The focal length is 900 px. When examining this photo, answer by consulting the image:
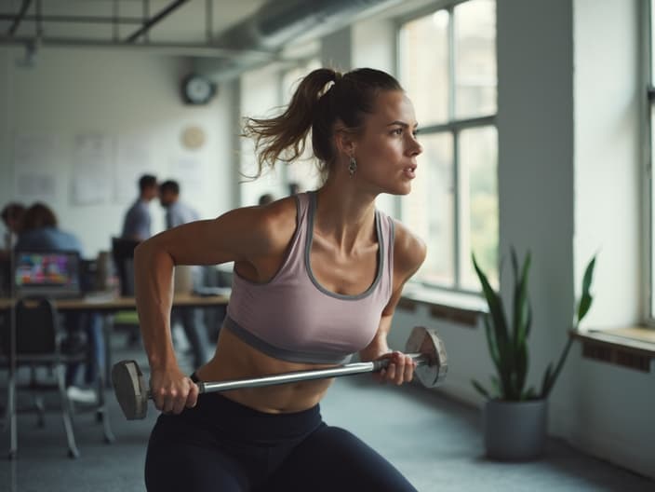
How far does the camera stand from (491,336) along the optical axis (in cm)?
452

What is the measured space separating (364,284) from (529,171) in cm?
284

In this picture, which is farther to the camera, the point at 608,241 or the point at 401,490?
the point at 608,241

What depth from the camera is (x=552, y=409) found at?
4406 millimetres

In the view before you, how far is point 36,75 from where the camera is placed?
891 cm

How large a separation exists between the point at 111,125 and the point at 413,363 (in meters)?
7.75

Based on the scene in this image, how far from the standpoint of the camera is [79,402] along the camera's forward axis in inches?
209

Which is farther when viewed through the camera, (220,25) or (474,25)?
(220,25)

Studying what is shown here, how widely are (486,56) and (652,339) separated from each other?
90.7 inches

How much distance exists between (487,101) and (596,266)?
5.48 ft

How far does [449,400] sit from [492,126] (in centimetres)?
164

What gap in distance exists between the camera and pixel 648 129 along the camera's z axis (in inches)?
165

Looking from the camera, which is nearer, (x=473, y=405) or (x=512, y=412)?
(x=512, y=412)

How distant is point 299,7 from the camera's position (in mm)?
5816

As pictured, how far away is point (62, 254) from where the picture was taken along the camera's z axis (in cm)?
515

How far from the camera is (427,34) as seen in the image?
614cm

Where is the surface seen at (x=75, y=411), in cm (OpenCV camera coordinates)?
(-130, 85, 466)

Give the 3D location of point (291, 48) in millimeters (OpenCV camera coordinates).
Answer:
(-300, -1649, 7562)

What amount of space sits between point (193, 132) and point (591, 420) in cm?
625

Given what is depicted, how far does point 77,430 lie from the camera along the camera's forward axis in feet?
15.6

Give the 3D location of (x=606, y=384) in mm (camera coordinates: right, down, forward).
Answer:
(1235, 612, 4000)

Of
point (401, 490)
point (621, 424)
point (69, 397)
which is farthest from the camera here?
point (69, 397)

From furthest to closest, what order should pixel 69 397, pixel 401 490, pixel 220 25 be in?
pixel 220 25
pixel 69 397
pixel 401 490
